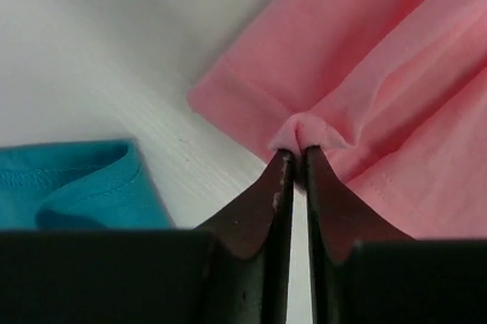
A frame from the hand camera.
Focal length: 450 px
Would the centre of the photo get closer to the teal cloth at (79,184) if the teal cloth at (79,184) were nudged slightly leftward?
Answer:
no
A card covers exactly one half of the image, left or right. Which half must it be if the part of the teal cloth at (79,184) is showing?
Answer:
right
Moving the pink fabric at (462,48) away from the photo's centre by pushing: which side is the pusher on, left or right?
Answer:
left
